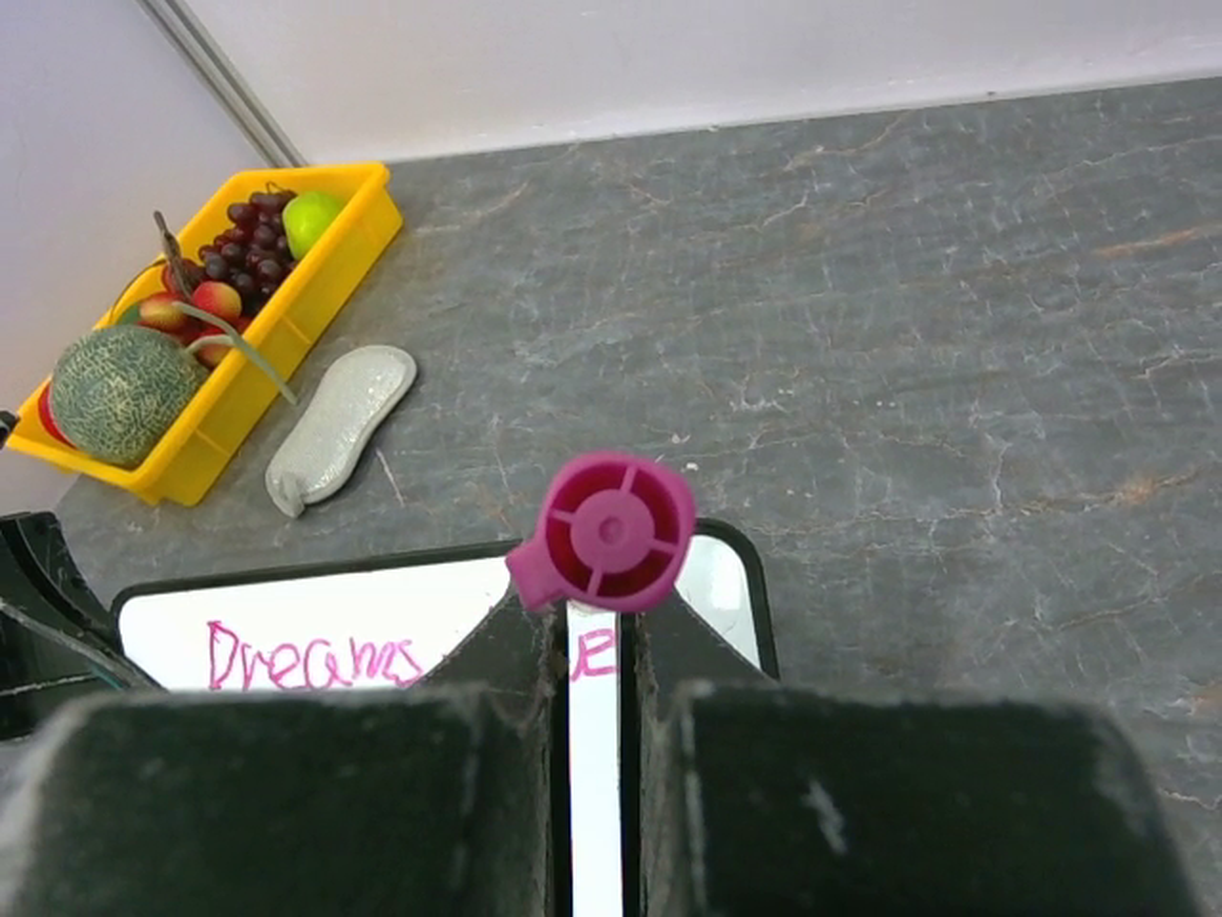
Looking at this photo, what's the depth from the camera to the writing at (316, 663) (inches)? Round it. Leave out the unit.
12

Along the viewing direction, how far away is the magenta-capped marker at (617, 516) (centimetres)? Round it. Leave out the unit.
8

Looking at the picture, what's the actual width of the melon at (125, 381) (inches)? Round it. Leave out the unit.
4

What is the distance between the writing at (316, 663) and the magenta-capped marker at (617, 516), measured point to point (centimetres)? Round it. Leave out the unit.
27

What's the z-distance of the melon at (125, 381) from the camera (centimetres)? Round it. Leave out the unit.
57

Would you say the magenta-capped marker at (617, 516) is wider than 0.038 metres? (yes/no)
No

